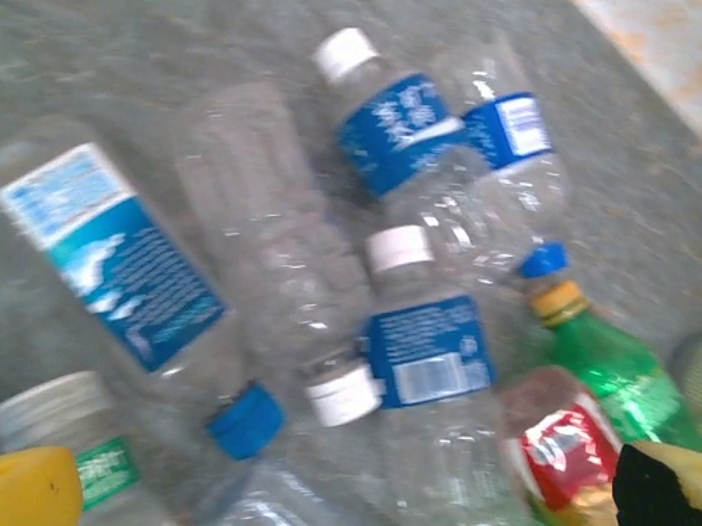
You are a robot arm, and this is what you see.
Prompt: Before I do anything, I need to know how wide the red label seen at x=572, y=450 is. Answer in mm. Number only.
Response: 47

Prompt: which is deeper the green bottle seen at x=615, y=365 or the green label seen at x=107, y=470
Response: green bottle

Prompt: The green bottle seen at x=615, y=365 from the green label seen at x=107, y=470, distance in mm? Number only.
Response: 278

